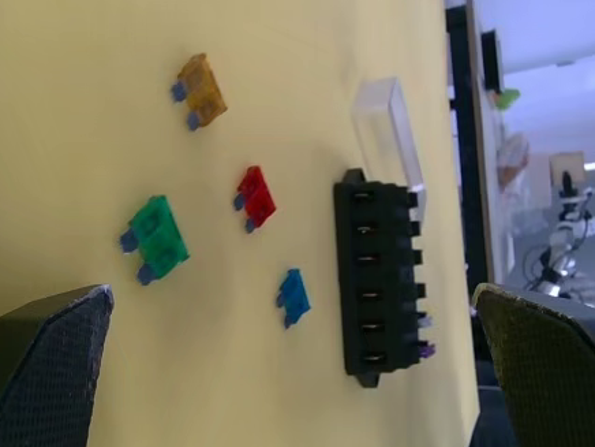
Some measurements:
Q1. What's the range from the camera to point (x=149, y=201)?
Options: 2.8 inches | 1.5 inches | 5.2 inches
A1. 5.2 inches

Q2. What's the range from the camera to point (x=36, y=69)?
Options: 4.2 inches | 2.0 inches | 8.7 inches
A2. 4.2 inches

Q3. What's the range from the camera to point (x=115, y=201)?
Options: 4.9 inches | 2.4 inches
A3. 4.9 inches

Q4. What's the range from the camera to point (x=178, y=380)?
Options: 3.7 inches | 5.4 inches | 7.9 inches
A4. 5.4 inches

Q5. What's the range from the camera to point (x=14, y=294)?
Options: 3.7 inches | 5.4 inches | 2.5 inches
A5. 3.7 inches

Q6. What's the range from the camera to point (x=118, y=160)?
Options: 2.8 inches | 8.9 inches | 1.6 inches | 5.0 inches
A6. 5.0 inches

